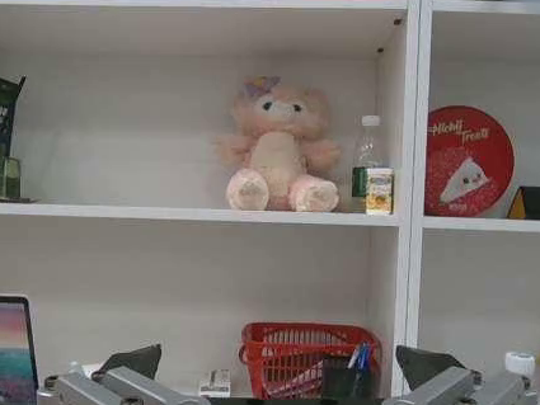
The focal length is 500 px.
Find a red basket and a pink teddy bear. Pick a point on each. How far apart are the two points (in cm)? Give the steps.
Red basket: pixel (282, 354), depth: about 85.9 cm
Pink teddy bear: pixel (280, 147), depth: about 91.0 cm
Offset across the image: about 36.6 cm
Depth offset = 91.0 - 85.9 = 5.1 cm
Total distance = sqrt(offset across the image^2 + depth offset^2) = sqrt(36.6^2 + 5.1^2) = 37.0 cm
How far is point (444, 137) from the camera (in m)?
0.95
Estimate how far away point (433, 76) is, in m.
1.01
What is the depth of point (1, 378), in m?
0.76
